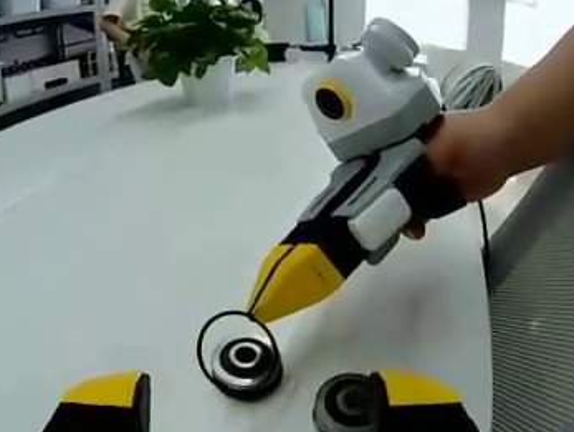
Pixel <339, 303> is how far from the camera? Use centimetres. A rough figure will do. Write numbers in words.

Twenty-six centimetres

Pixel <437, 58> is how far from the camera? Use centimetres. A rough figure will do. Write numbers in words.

Four hundred fifty-two centimetres

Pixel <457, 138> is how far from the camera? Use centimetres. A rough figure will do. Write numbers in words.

Twenty-one centimetres

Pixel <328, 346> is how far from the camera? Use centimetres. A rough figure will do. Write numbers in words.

Twenty-three centimetres

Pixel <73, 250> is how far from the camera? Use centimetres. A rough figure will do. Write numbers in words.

Thirty-one centimetres

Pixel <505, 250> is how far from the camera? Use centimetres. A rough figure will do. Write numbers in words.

Thirty-one centimetres

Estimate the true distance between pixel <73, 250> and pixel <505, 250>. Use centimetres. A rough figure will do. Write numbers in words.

Forty-four centimetres

